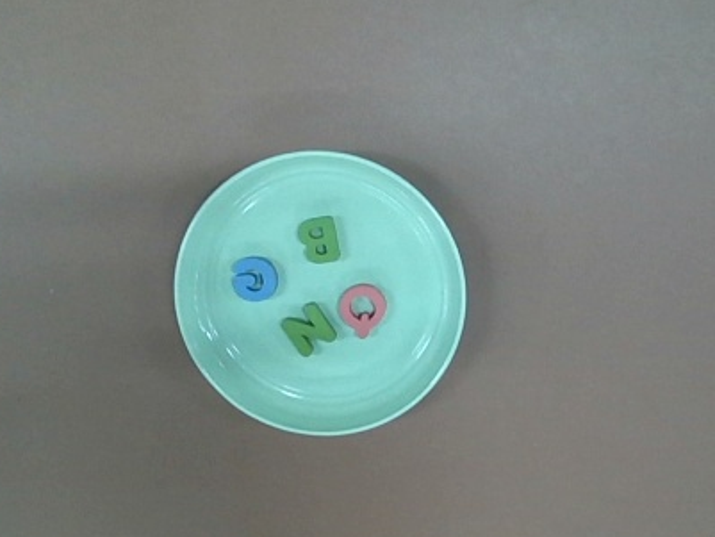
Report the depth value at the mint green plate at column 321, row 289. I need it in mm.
~492 mm.
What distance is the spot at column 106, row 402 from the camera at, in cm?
~52.4 cm.
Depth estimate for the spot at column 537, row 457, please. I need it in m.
~0.507 m.
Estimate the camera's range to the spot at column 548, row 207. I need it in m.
~0.472 m.
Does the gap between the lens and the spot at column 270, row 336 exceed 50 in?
No.
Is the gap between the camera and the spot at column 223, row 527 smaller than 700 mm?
Yes.
